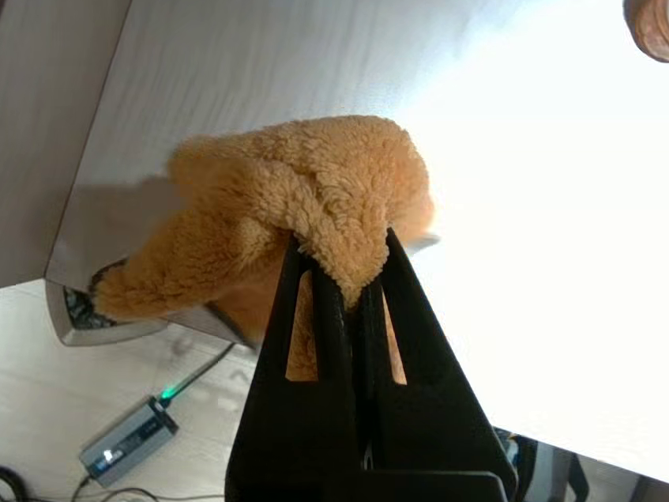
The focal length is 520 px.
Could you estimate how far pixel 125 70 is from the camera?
411 millimetres

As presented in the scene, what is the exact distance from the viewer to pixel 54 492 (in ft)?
3.900

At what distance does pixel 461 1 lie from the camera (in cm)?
43.7

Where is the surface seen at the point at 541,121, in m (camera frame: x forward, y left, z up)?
(0.449, -0.176, 0.111)

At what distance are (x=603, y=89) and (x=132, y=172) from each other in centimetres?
40.7

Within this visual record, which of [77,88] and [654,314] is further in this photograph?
[654,314]

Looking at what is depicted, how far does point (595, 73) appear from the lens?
452 millimetres

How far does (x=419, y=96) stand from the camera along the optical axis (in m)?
0.437

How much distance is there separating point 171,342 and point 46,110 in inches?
35.36

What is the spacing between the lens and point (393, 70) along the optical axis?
0.433 m

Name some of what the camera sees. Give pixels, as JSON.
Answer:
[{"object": "cloth", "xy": [294, 186]}]

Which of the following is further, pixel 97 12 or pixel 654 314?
pixel 654 314

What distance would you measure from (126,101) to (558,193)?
0.374m

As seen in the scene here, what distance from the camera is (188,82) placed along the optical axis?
0.416 meters

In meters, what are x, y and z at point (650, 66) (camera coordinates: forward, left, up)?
(0.456, -0.270, 0.158)

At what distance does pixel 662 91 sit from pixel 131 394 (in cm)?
114.9

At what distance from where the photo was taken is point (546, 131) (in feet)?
1.477
